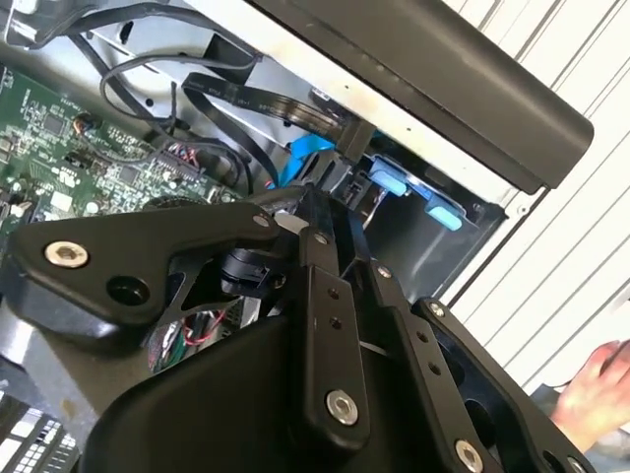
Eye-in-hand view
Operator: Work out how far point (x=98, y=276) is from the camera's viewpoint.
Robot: Approximately 0.069 meters.
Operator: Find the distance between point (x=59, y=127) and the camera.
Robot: 0.280 meters.
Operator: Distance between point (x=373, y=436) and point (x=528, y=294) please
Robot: Estimated: 0.366 meters.
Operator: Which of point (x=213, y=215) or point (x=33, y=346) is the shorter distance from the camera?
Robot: It's point (x=33, y=346).
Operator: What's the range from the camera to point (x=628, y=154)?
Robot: Roughly 0.323 meters from the viewpoint.
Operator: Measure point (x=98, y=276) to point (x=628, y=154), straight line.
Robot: It comes to 0.402 meters.
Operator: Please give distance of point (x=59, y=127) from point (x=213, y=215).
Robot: Straight line: 0.249 meters.
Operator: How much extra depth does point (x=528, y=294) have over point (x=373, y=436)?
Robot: Roughly 0.307 meters.
